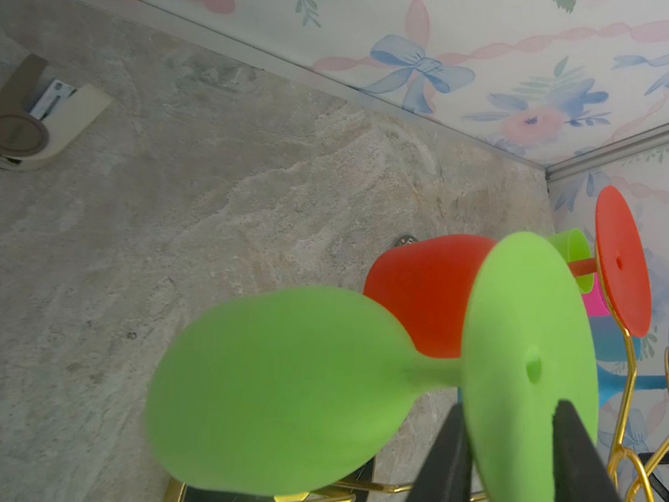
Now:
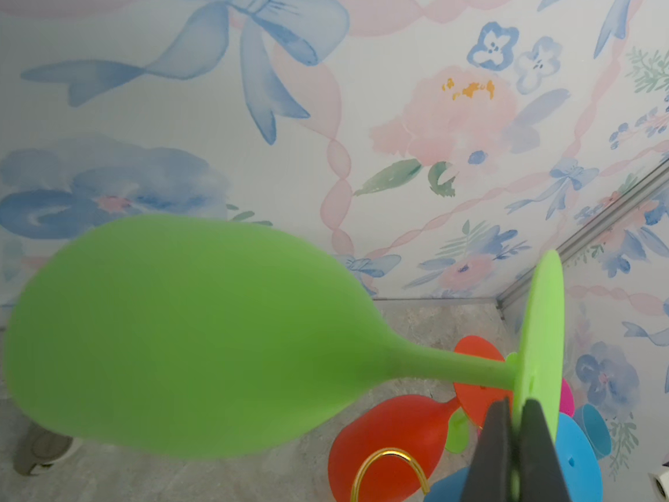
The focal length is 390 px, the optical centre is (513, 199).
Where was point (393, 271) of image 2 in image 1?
[460, 92]
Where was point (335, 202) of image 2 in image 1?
out of view
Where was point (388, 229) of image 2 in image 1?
[476, 28]
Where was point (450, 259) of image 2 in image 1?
[523, 102]
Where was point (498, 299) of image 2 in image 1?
[547, 170]
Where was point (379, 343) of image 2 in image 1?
moved
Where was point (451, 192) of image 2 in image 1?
[570, 3]
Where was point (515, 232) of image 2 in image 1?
[605, 96]
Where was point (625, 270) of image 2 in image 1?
out of view
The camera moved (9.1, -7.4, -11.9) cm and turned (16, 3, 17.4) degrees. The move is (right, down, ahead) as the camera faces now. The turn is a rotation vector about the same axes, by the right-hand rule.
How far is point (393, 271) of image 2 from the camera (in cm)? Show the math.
Same point in image 1: (460, 92)
Lens distortion: small, but non-square pixels can throw off triangulation
Estimated depth ≈ 69.1 cm
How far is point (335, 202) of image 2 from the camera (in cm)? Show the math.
Same point in image 1: out of view, so can't triangulate
Estimated depth ≈ 49.3 cm
